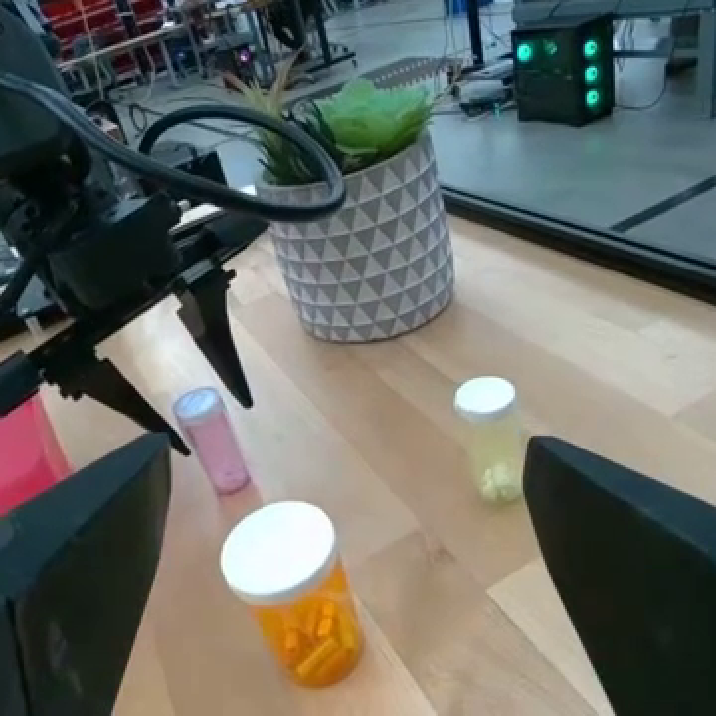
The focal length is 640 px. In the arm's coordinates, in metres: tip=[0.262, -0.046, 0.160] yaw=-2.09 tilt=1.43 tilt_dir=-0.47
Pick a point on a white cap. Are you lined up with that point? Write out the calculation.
White cap: at (279, 555)
Spot straight below the gripper: below the picture
Error right in the picture ≈ -0.048 m
Error up in the picture ≈ 0.088 m
Picture right, in the arm's axes = (cos(yaw), sin(yaw)) = (cos(-2.09), sin(-2.09)) = (-0.496, -0.868)
Picture up, in the arm's axes = (-sin(yaw), cos(yaw)) = (0.868, -0.496)
Move = error right · picture right + error up · picture up = -0.048 · (-0.496, -0.868) + 0.088 · (0.868, -0.496) = (0.100, -0.002) m
New position = tip + move = (0.262, -0.046) + (0.100, -0.002) = (0.362, -0.048) m
Distance to move = √(0.100² + (-0.002)²) = 0.100 m
Lined up (within 0.02 m)? 0.100 ≥ 0.02, so no
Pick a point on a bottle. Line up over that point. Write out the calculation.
Bottle: at (486, 394)
Spot straight below the gripper: below the picture
Error right in the picture ≈ 0.048 m
Error up in the picture ≈ 0.163 m
Picture right, in the arm's axes = (cos(yaw), sin(yaw)) = (cos(-2.09), sin(-2.09)) = (-0.496, -0.868)
Picture up, in the arm's axes = (-sin(yaw), cos(yaw)) = (0.868, -0.496)
Move = error right · picture right + error up · picture up = 0.048 · (-0.496, -0.868) + 0.163 · (0.868, -0.496) = (0.118, -0.123) m
New position = tip + move = (0.262, -0.046) + (0.118, -0.123) = (0.380, -0.169) m
Distance to move = √(0.118² + (-0.123)²) = 0.170 m
Already lined up (within 0.02 m)? 0.170 ≥ 0.02, so no
